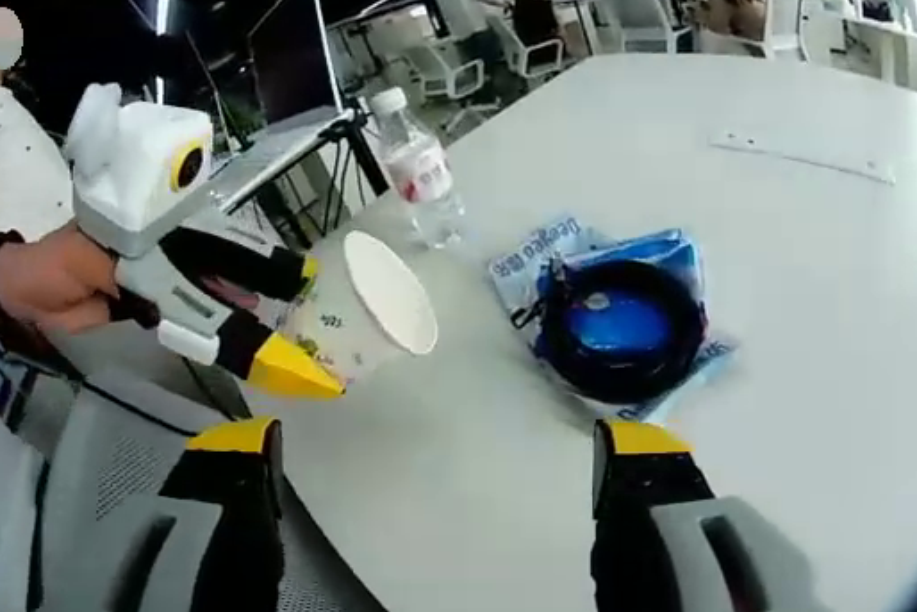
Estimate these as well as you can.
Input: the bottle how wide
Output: 2.4 inches
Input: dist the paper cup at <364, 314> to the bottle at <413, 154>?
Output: 8.7 inches
